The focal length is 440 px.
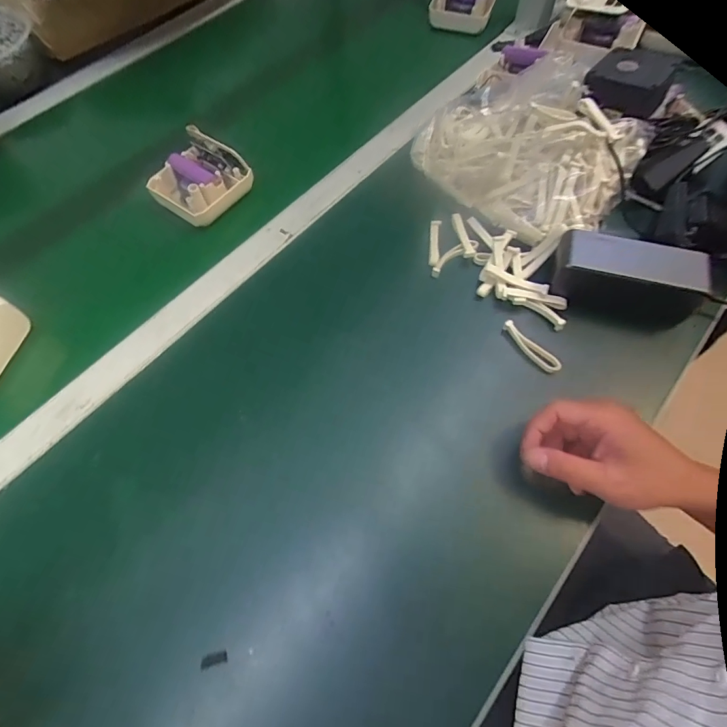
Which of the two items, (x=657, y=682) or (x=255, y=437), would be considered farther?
(x=255, y=437)

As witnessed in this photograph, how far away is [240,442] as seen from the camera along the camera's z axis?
2.012ft

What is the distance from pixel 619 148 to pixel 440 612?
64.3 cm

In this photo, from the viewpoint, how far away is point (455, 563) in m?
0.657

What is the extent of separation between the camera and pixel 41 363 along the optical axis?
0.642m

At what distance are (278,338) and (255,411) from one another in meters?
0.114

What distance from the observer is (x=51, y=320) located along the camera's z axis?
2.055 feet

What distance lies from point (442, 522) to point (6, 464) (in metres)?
0.532

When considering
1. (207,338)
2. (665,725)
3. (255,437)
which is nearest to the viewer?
(665,725)

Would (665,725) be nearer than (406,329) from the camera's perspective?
Yes

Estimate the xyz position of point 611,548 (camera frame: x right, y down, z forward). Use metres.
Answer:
(0.311, 0.232, 0.548)

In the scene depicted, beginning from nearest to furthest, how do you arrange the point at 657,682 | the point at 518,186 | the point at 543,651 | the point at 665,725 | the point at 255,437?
the point at 665,725 → the point at 657,682 → the point at 543,651 → the point at 518,186 → the point at 255,437

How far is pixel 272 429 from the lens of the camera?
620mm

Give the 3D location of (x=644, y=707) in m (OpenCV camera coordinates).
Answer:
(0.173, 0.212, 0.269)

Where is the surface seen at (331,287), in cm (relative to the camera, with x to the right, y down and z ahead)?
(-4.0, -9.3, 53.5)

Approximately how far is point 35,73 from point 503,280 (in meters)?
0.711

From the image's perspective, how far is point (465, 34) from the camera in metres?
0.746

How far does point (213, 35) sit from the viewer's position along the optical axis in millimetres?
691

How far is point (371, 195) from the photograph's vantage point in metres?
0.521

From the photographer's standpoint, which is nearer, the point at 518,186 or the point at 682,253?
the point at 682,253

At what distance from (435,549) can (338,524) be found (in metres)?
0.150

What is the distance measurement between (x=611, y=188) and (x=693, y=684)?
1.420ft

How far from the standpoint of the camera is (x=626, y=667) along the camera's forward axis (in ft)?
1.096
